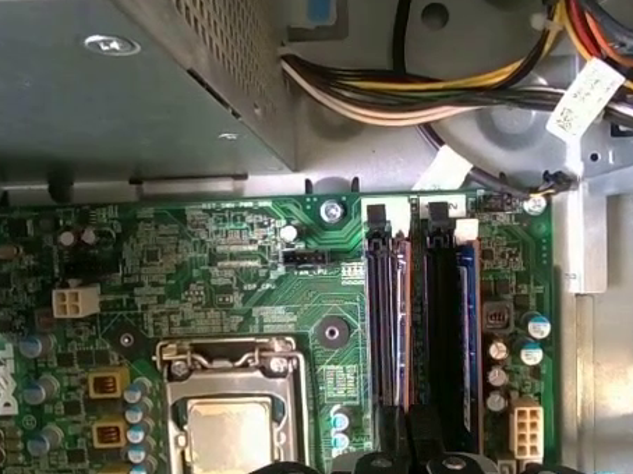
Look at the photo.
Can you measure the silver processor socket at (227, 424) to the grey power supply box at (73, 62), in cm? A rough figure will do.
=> 15 centimeters
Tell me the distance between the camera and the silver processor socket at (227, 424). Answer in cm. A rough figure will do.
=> 20 centimeters
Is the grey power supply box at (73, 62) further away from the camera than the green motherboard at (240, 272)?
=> No
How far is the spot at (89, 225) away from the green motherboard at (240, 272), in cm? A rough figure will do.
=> 6 centimeters
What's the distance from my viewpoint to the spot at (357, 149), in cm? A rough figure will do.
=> 21 centimeters
